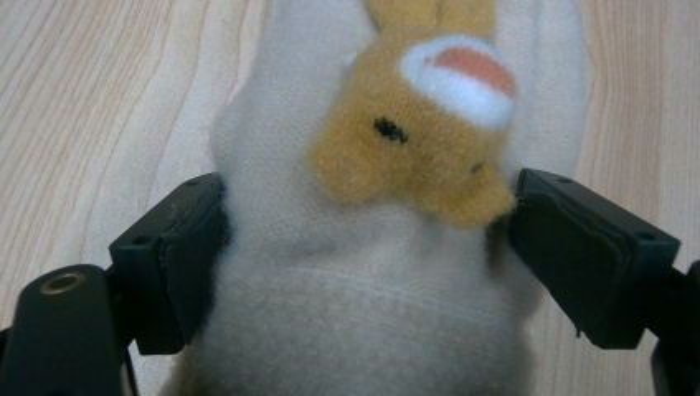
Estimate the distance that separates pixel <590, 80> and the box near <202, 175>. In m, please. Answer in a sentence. I don't see the box anywhere in the frame.
